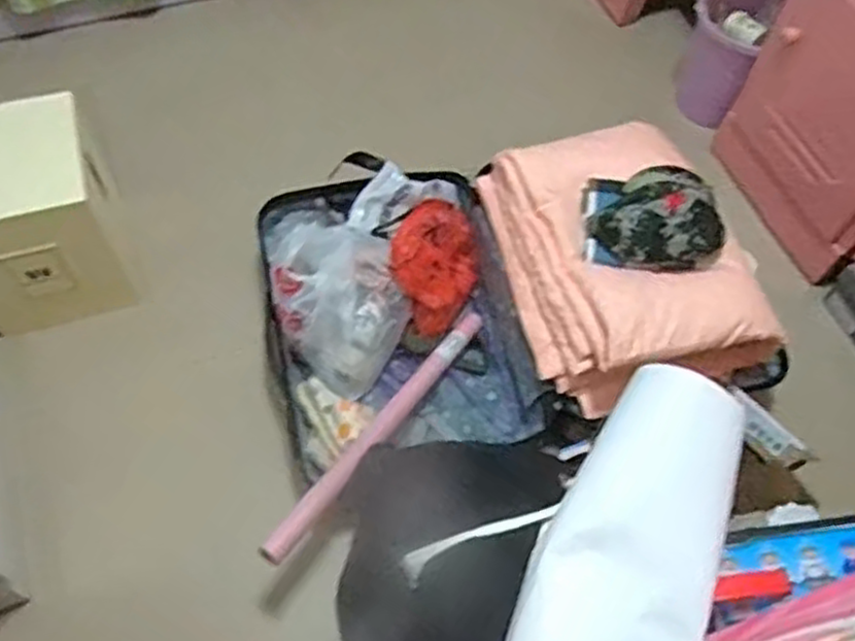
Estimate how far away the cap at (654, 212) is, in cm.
120.2
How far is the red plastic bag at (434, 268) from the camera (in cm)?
136.3
